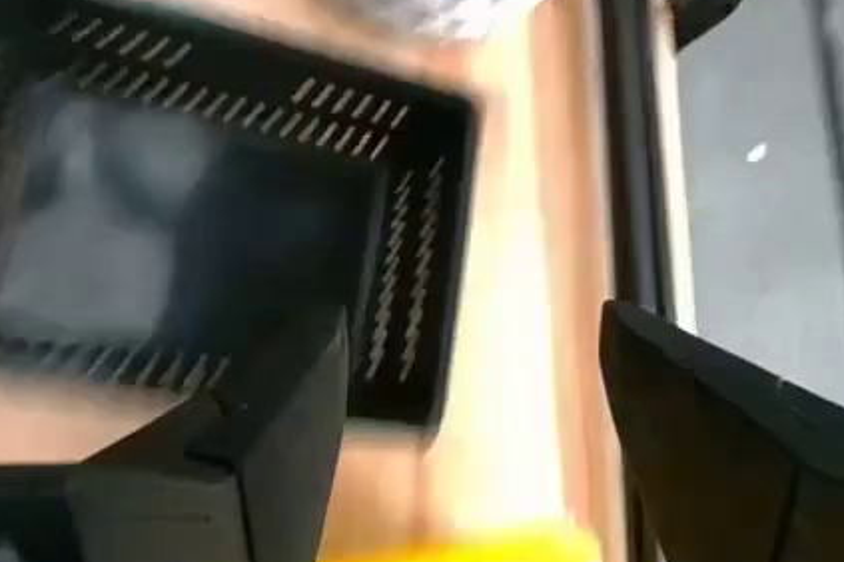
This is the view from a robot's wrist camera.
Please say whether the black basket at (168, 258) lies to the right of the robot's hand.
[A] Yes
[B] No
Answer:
[B]
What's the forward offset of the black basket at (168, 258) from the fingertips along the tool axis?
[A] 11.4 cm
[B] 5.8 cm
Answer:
[A]
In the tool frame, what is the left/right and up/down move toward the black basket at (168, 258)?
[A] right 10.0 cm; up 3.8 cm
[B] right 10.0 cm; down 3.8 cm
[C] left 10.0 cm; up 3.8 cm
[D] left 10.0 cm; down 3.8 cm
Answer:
[D]
